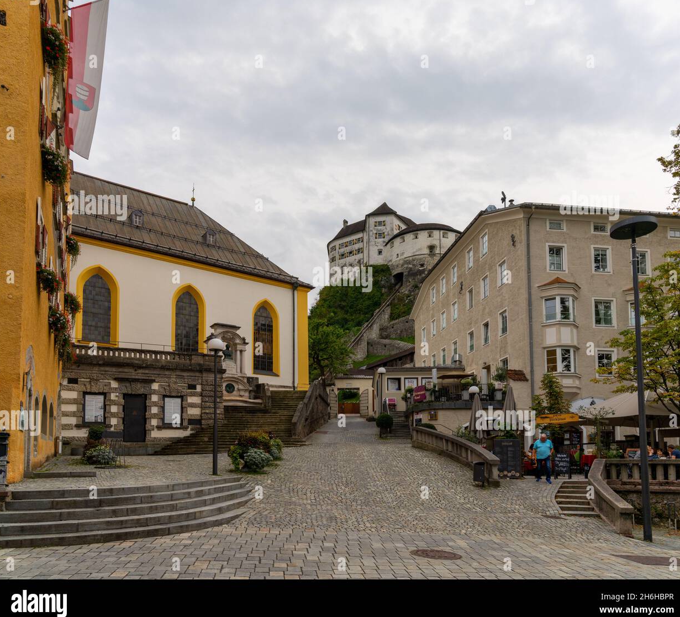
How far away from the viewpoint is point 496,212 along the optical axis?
36.9 meters

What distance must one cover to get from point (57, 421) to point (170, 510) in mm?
14434

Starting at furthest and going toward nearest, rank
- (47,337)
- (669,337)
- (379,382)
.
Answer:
(379,382) → (669,337) → (47,337)

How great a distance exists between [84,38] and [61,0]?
1578mm

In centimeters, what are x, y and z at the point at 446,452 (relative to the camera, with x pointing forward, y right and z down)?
(2494, 385, 519)

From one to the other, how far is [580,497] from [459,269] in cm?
2872

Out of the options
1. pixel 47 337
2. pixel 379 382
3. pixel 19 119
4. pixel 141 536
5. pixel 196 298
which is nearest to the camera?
pixel 141 536

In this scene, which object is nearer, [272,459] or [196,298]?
[272,459]

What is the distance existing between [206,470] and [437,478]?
682cm

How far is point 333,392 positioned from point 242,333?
1959 centimetres

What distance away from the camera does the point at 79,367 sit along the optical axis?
27.6 metres

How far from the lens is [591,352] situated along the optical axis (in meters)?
34.2

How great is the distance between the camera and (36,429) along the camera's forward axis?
57.0ft

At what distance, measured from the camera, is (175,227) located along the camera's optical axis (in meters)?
44.1

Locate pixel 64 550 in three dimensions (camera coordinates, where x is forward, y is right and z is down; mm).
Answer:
(10286, -4089, 3604)

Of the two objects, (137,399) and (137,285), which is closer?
(137,399)

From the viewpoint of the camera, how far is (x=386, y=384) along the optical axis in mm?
49596

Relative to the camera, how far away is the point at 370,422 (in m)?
47.8

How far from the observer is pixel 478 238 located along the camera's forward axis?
41.4m

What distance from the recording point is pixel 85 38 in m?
19.6

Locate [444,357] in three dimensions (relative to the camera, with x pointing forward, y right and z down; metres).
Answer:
(49.82, 7.55, 3.51)

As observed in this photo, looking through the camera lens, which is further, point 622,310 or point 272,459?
point 622,310
